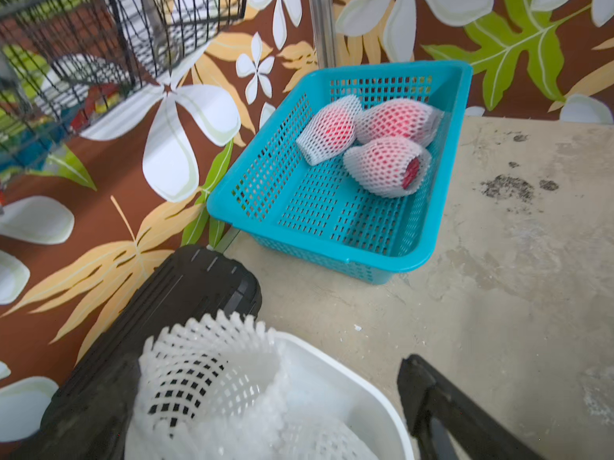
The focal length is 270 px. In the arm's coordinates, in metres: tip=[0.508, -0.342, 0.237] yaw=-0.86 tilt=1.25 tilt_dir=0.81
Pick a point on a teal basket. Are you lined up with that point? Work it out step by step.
Teal basket: at (303, 208)
Where the gripper would land if it went straight down: (339, 446)
Error right in the image ≈ -0.005 m
Error up in the image ≈ 0.287 m
Image right, in the arm's axes = (cos(yaw), sin(yaw)) = (cos(-0.86), sin(-0.86)) = (0.652, -0.758)
Image up, in the arm's axes = (-sin(yaw), cos(yaw)) = (0.758, 0.652)
Move = error right × image right + error up × image up = -0.005 × (0.652, -0.758) + 0.287 × (0.758, 0.652) = (0.214, 0.191) m
Target = tip + move = (0.508, -0.342) + (0.214, 0.191) = (0.722, -0.151) m
Distance to move = √(0.214² + 0.191²) = 0.287 m
Lined up (within 0.02 m)? 0.287 ≥ 0.02, so no
